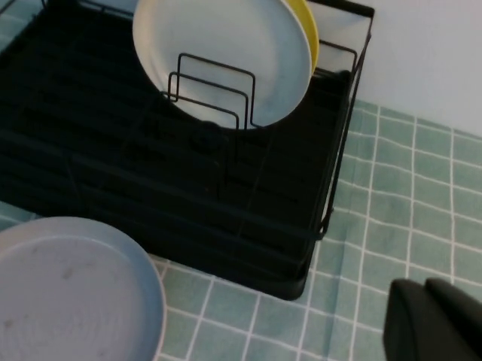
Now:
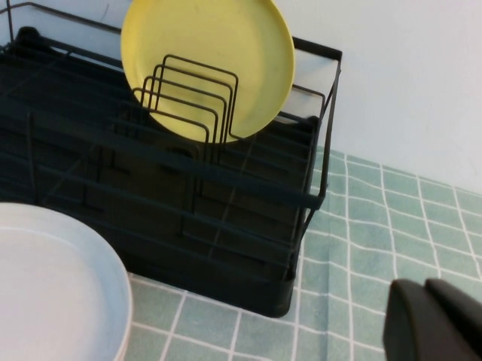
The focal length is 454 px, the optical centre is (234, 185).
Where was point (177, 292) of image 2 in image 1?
[206, 277]
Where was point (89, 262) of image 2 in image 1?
[131, 262]
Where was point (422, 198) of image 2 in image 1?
[453, 159]
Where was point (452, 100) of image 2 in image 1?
out of view
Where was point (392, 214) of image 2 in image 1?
[417, 182]
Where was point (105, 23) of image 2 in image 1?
out of view
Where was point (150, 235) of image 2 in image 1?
[182, 226]
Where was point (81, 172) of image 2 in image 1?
[120, 160]
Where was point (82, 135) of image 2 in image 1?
[112, 174]
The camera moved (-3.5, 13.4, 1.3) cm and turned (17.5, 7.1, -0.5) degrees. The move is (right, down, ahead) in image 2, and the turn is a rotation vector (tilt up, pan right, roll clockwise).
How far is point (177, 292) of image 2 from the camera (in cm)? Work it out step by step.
Match in image 1: (206, 277)
Lens distortion: small
With the camera's turn undone = (206, 277) rotated by (-17.5, -7.1, 0.5) degrees = (140, 439)
Shift in y = 439 − 292 = 147 px
Pixels from centre = 439 − 185 = 254 px
Depth = (focal length × move down − pixels from centre × move ahead) ÷ shift = (454 × 13.4 − 254 × 1.3) ÷ 147 = (6083.6 − 330.2) ÷ 147 = 5753.4 ÷ 147 = 39.1 cm
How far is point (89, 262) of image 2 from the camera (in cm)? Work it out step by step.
Match in image 1: (131, 262)
Lens distortion: small
With the camera's turn undone = (131, 262) rotated by (-17.5, -7.1, 0.5) degrees = (53, 423)
Shift in y = 423 − 262 = 161 px
Pixels from centre = 423 − 185 = 238 px
Depth = (focal length × move down − pixels from centre × move ahead) ÷ shift = (454 × 13.4 − 238 × 1.3) ÷ 161 = (6083.6 − 309.4) ÷ 161 = 5774.2 ÷ 161 = 35.9 cm
